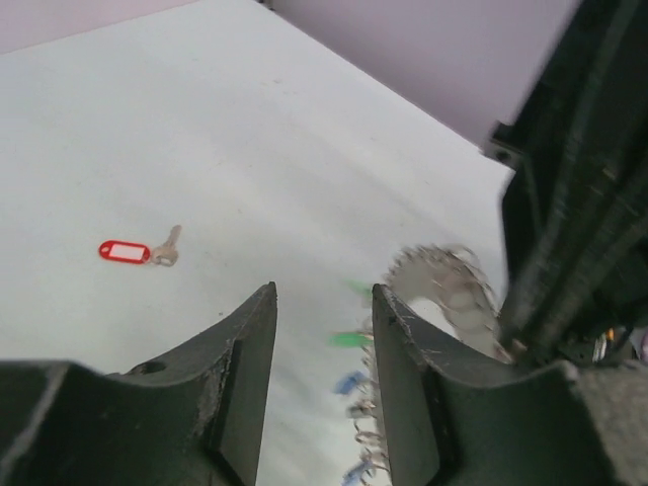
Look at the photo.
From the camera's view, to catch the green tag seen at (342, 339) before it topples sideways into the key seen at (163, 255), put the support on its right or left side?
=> Left.
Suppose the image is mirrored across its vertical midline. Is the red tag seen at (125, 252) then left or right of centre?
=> Right.
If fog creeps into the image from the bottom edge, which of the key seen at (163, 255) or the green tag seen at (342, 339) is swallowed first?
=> The green tag.
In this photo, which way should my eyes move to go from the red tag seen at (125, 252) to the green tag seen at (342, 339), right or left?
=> Right.
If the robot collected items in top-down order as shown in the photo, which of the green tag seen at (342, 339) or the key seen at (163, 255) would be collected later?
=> The green tag.
